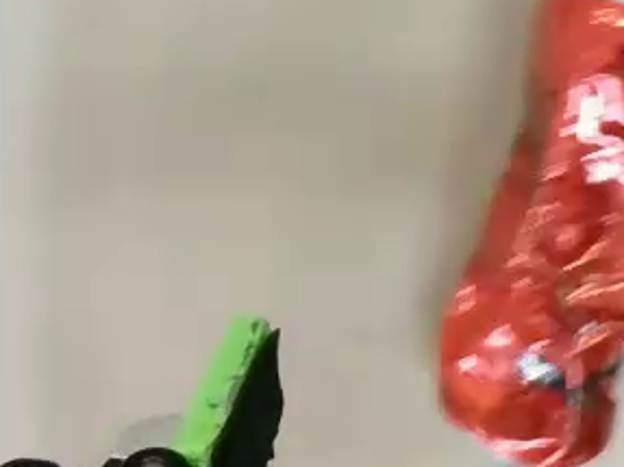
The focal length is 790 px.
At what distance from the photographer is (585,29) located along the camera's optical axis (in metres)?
0.161

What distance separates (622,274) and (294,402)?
123 mm

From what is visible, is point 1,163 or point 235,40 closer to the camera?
point 235,40

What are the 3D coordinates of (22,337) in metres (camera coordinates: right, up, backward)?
(-0.103, -0.038, -0.267)

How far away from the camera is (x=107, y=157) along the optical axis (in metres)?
0.237

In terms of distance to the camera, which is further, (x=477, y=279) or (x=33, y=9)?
(x=33, y=9)

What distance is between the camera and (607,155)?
16.8cm

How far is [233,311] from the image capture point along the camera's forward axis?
9.83 inches

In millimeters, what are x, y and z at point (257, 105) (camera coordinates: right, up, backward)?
(-16, 36, -225)

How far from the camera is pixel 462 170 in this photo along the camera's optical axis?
223 millimetres

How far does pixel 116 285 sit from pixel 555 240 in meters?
0.142

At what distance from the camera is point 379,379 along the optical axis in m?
0.252

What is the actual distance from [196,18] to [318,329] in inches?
4.00

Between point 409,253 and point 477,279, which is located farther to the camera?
point 409,253

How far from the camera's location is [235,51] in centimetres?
22.0

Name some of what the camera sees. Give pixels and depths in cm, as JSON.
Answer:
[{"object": "table", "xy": [225, 48], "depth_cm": 22.0}]

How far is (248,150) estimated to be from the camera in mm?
230

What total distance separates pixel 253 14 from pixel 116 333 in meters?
0.115
